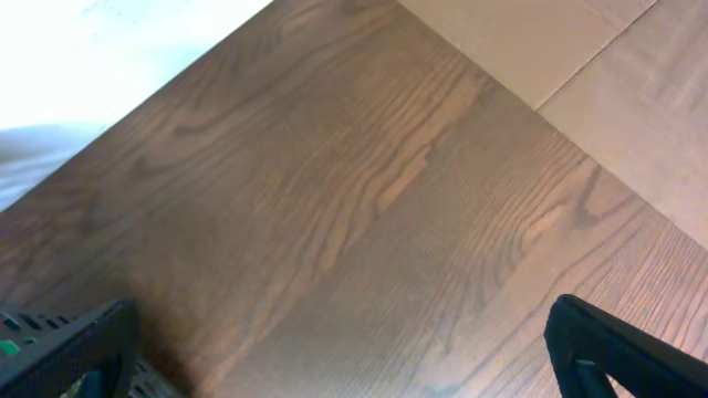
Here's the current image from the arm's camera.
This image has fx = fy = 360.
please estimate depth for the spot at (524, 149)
About 52.0 centimeters.
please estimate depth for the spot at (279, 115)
About 51.4 centimeters.
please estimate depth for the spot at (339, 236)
About 47.5 centimeters.
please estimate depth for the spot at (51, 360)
About 6.2 centimeters.
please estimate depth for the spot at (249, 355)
About 43.2 centimeters.
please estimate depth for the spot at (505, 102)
About 53.8 centimeters.
